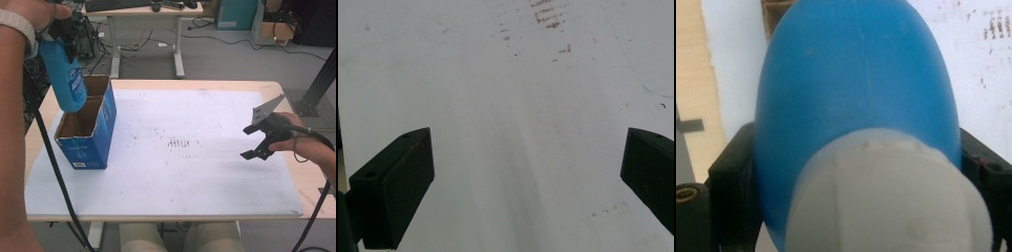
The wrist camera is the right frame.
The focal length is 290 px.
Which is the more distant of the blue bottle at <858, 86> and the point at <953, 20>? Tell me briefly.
The point at <953, 20>, I'd say.

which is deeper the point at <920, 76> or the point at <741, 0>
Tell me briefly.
The point at <741, 0> is farther.

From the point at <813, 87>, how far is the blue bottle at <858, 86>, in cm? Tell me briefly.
That's roughly 1.1 centimeters.

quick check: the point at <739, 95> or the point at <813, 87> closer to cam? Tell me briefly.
The point at <813, 87>, by the look of it.

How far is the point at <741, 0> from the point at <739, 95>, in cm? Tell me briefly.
Looks like 14.4 centimeters.

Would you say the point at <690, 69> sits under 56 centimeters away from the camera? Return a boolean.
true

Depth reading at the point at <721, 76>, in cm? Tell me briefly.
Its depth is about 43.8 centimeters.

